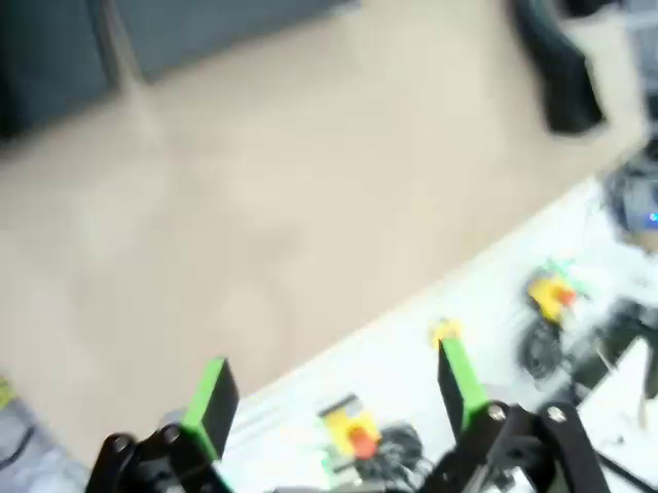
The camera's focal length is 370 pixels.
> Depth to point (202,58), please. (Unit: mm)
Somewhere near 326 mm.
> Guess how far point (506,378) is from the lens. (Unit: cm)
It's 76.9 cm away.
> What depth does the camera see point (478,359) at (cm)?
Around 72.1 cm.
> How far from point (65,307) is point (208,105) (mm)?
Somewhere around 259 mm.
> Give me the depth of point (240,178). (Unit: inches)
Approximately 14.3 in.
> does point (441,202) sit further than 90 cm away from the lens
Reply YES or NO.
NO
